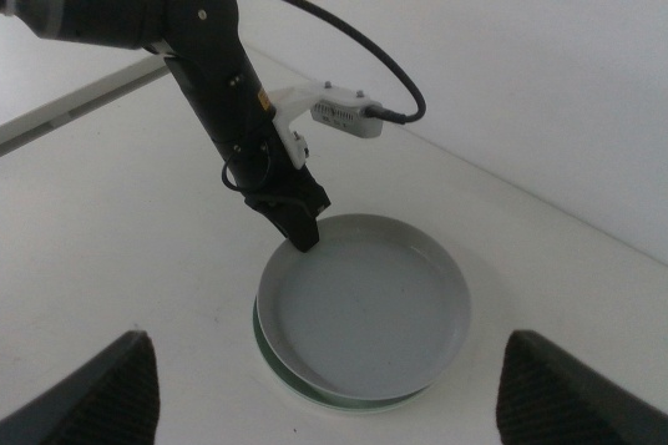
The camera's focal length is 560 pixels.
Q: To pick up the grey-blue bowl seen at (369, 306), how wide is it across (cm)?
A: 19.7
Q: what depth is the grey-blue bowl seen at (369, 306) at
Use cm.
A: 54.2
